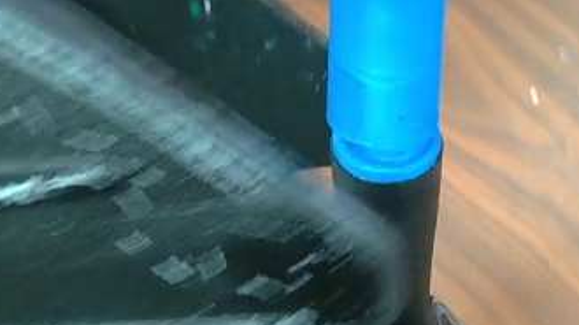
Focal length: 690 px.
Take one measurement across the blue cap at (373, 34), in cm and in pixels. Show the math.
True span ~ 1.4 cm
Edge pixels: (330, 33), (443, 38)
Span in pixels = sqrt((443 - 330)**2 + (38 - 33)**2) = 113 px
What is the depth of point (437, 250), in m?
0.377
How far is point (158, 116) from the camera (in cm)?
6.8
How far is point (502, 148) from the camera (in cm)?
37.0
